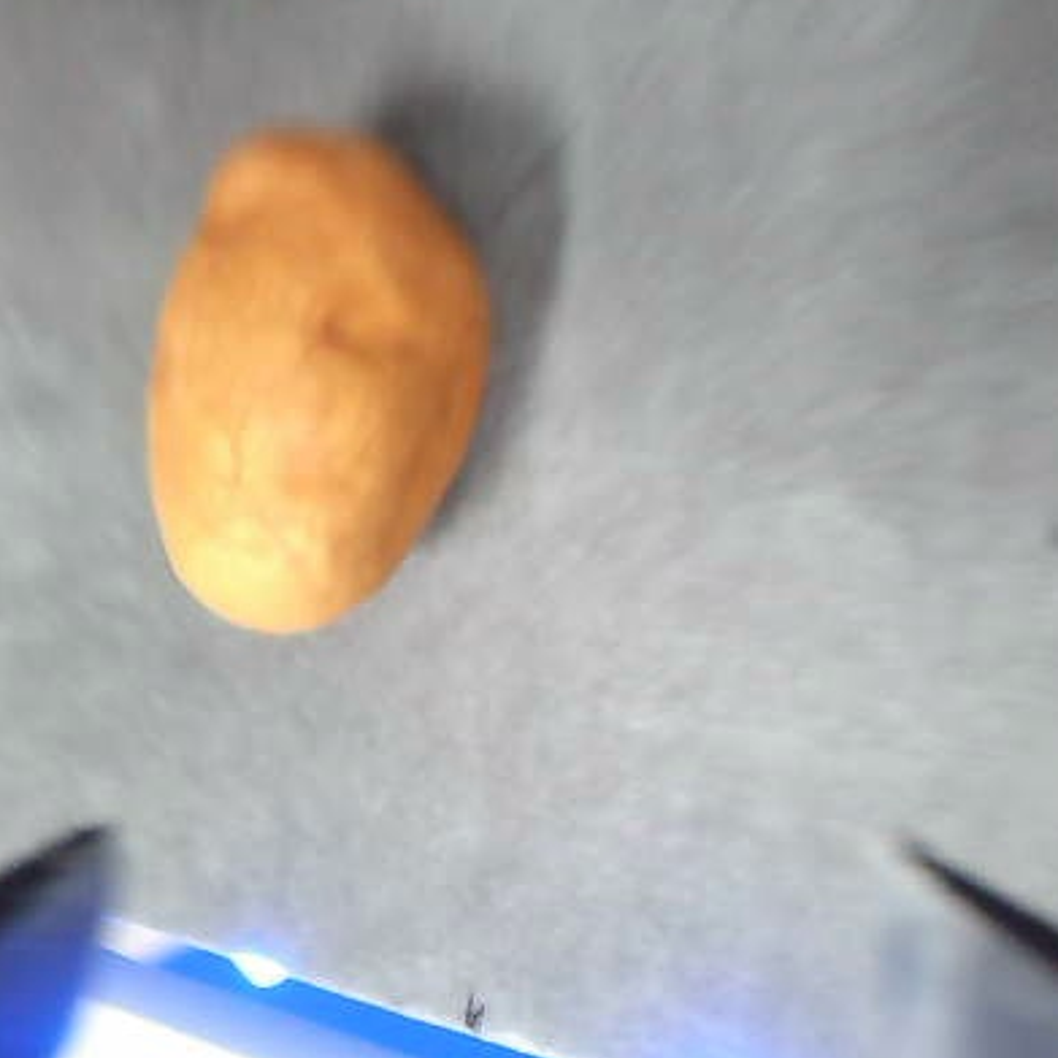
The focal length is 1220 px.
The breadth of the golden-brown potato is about 6 centimeters.
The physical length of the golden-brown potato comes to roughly 9 centimeters.
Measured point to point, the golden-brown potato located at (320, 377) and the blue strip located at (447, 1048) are 16 centimeters apart.
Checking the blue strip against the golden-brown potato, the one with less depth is the golden-brown potato.
